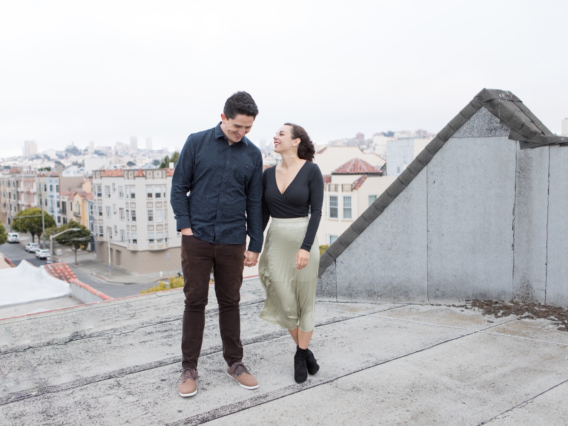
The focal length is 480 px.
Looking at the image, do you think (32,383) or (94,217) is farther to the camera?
(94,217)

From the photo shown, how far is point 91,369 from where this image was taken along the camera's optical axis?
3338 millimetres

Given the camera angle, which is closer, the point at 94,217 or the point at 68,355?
the point at 68,355

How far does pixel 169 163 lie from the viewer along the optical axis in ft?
154

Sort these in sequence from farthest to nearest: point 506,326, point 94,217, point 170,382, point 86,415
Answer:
point 94,217 > point 506,326 > point 170,382 > point 86,415

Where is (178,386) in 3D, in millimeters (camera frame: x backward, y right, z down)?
(-3045, -667, 1095)

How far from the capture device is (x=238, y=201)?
10.1 feet

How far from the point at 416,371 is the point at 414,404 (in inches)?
19.0

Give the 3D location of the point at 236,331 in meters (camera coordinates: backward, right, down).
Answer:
(-3.20, -0.31, 0.79)

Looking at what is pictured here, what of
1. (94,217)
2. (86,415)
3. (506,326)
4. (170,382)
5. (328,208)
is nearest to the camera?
(86,415)

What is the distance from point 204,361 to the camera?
3493mm

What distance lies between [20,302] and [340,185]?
2294 cm

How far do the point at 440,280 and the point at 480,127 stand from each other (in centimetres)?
154

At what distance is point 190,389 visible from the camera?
2.90 m

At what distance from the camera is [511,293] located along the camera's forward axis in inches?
182

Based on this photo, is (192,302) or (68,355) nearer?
(192,302)

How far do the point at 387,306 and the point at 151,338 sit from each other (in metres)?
2.31

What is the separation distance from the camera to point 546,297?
4.41 metres

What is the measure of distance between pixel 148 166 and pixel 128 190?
2284 centimetres

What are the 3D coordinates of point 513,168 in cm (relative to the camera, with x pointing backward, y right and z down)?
(-449, 209, -41)

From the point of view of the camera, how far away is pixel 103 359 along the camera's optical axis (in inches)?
139

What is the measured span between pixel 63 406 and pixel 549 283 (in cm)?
400

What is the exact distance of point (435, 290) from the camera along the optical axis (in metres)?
4.90
